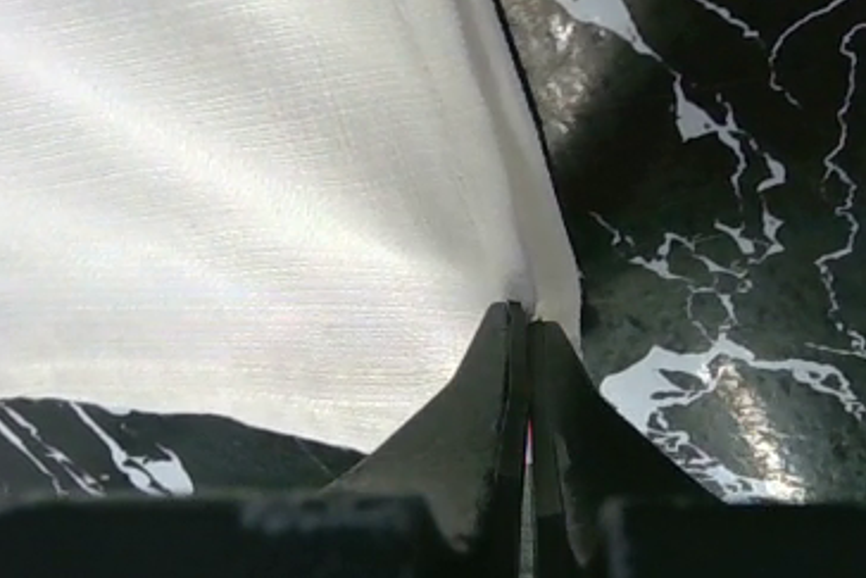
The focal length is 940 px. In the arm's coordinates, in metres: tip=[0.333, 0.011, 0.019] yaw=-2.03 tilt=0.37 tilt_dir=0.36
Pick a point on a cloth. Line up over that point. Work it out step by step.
Cloth: pixel (151, 122)
Going straight down, the gripper lands at: (541, 302)
Error right in the image ≈ -0.064 m
Error up in the image ≈ 0.028 m
Image right, in the arm's axes = (cos(yaw), sin(yaw)) = (cos(-2.03), sin(-2.03)) = (-0.443, -0.896)
Image up, in the arm's axes = (-sin(yaw), cos(yaw)) = (0.896, -0.443)
Move = error right × image right + error up × image up = -0.064 × (-0.443, -0.896) + 0.028 × (0.896, -0.443) = (0.053, 0.045) m
Goal = tip + move = (0.333, 0.011) + (0.053, 0.045) = (0.386, 0.056) m
Length of the move = √(0.053² + 0.045²) = 0.070 m
Lined up already (within 0.02 m)? 0.070 ≥ 0.02, so no
